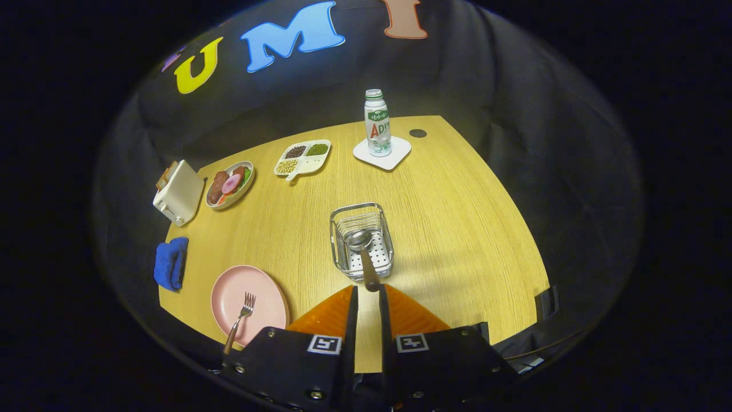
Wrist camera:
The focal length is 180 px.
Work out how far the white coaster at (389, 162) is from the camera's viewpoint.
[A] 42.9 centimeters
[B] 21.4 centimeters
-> A
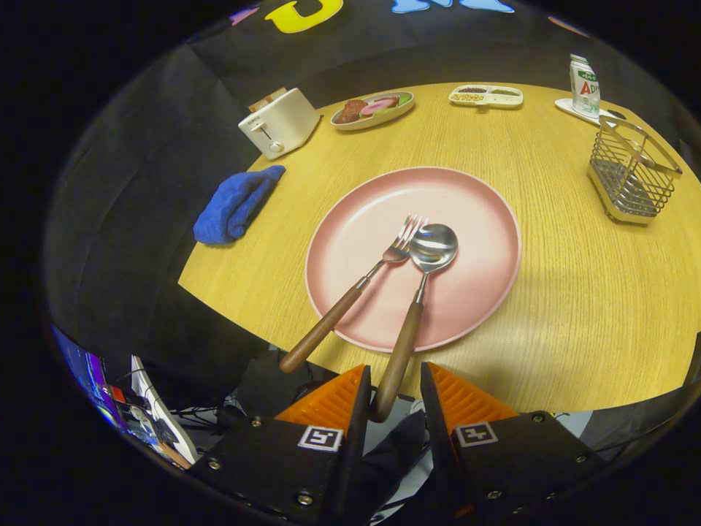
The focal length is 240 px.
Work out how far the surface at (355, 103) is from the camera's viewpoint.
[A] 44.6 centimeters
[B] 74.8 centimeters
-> A
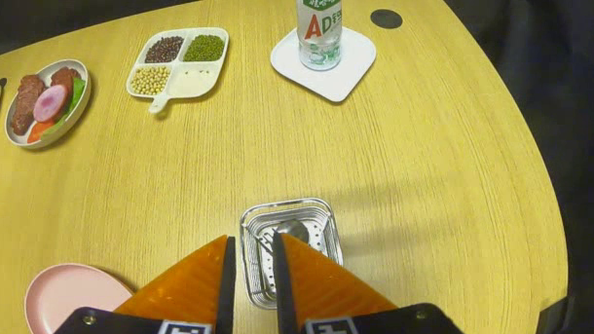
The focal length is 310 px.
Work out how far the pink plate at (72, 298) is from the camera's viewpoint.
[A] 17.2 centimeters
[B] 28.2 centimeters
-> B
